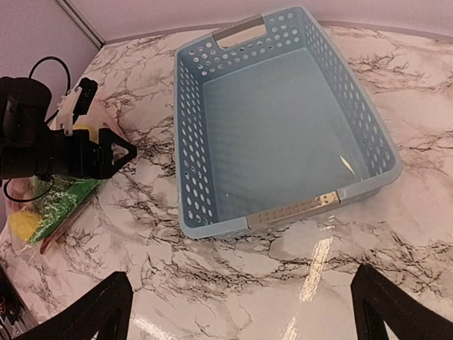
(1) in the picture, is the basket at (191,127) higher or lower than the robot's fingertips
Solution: In the picture, the basket at (191,127) appears higher than the robot's fingertips.
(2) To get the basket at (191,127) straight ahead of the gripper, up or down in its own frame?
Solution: Shift down.
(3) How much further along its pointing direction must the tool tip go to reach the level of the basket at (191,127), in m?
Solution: About 0.255 m.
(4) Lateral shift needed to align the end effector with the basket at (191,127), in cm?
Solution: Just about 6.1 cm to the left.
